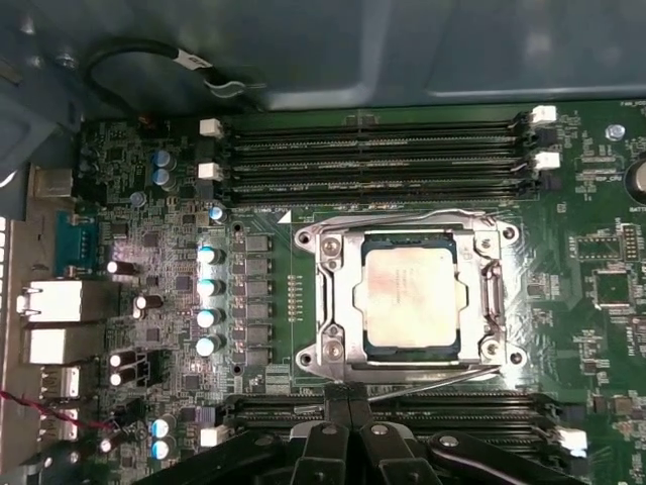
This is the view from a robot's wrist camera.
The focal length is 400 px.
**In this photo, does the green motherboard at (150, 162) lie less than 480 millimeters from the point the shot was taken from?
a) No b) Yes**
b

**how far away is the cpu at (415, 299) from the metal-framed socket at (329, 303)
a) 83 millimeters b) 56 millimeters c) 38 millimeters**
c

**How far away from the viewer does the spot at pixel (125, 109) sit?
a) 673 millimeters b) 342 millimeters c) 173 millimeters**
c

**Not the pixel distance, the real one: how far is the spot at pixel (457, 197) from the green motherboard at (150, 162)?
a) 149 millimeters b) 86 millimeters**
a

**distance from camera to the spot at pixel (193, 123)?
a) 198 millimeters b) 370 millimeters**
a

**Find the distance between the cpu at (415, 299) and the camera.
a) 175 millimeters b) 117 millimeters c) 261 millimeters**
a

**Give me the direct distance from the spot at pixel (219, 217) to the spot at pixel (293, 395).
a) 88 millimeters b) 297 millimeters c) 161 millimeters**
a

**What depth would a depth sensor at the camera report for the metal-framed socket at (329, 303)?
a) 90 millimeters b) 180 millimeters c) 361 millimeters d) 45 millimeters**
b

